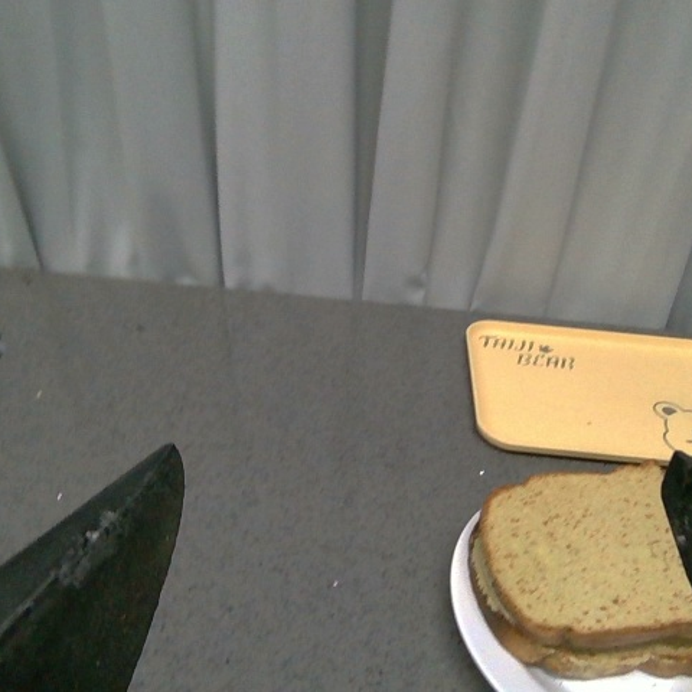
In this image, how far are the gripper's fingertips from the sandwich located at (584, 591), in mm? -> Approximately 278 millimeters
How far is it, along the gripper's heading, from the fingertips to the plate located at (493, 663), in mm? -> Approximately 118 millimeters
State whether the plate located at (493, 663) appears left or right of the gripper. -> Right
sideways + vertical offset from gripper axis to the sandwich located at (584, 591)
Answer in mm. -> Right: 114 millimeters; down: 214 millimeters
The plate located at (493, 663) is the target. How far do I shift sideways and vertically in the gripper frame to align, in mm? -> Right: 63 millimeters; down: 254 millimeters
